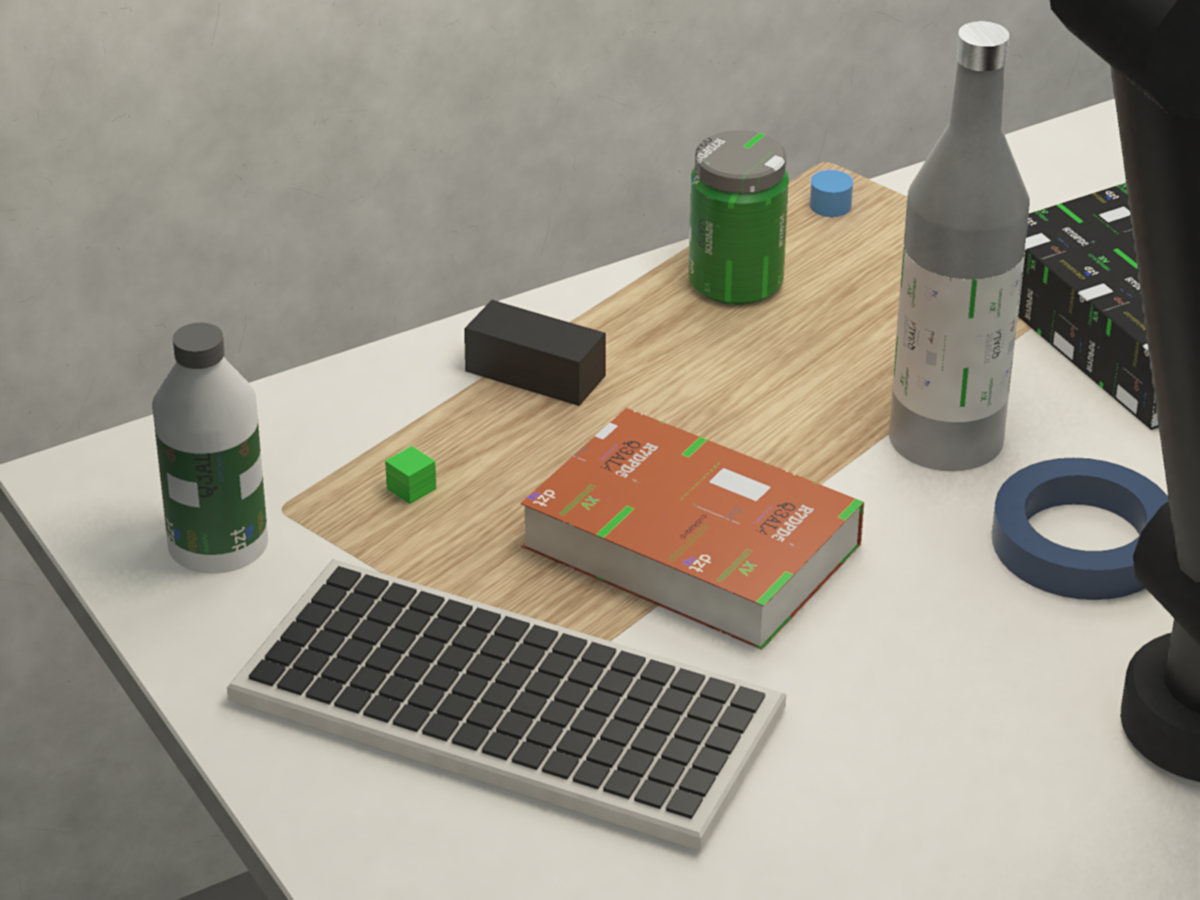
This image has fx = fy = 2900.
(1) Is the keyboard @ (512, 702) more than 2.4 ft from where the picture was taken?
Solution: Yes.
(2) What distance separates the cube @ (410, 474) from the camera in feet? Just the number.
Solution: 6.1
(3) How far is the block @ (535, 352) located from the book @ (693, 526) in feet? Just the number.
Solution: 0.7
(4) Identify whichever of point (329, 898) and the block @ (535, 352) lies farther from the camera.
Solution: block @ (535, 352)
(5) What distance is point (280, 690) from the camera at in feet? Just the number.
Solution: 5.6
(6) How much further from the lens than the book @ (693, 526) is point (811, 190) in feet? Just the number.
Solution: 1.1
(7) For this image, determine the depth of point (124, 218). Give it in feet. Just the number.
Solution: 7.3
